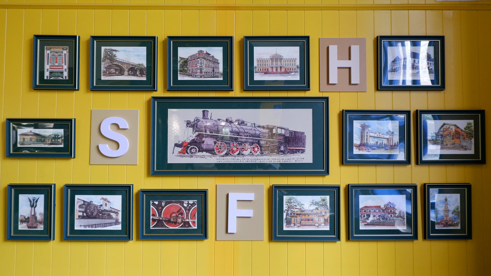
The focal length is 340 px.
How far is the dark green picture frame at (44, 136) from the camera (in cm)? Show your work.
Edge pixels: (6, 138), (75, 138)
Actual size: about 36.1 cm
Apparent size = 75 - 6 = 69 px
Distance from the camera = focal length * actual size / apparent size = 340 * 36.1 / 69 = 177.9 cm
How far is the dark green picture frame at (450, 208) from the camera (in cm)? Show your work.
Edge pixels: (447, 183), (447, 239)
Actual size: about 33.1 cm
Apparent size = 239 - 183 = 56 px
Distance from the camera = focal length * actual size / apparent size = 340 * 33.1 / 56 = 201.0 cm
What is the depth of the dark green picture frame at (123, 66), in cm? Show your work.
Edge pixels: (90, 63), (157, 63)
Actual size: about 40.4 cm
Apparent size = 157 - 90 = 67 px
Distance from the camera = focal length * actual size / apparent size = 340 * 40.4 / 67 = 205.0 cm
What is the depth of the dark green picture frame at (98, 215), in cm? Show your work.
Edge pixels: (63, 213), (132, 213)
Actual size: about 40.9 cm
Apparent size = 132 - 63 = 69 px
Distance from the camera = focal length * actual size / apparent size = 340 * 40.9 / 69 = 201.5 cm
